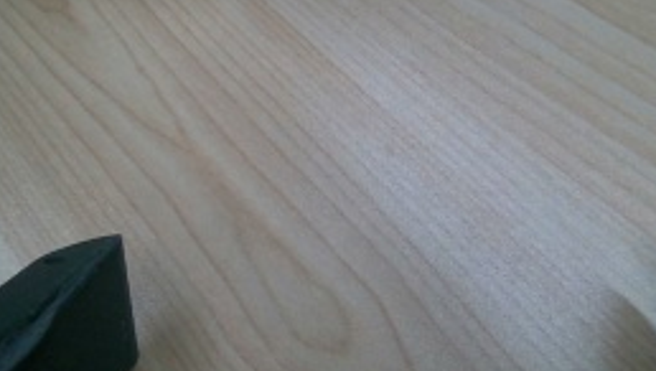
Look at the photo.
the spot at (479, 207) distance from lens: 93 millimeters
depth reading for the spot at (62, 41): 116 millimeters
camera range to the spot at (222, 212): 95 millimeters
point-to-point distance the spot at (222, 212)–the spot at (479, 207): 44 millimeters
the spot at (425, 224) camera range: 92 millimeters
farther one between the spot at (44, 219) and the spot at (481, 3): The spot at (481, 3)
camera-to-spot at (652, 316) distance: 82 millimeters
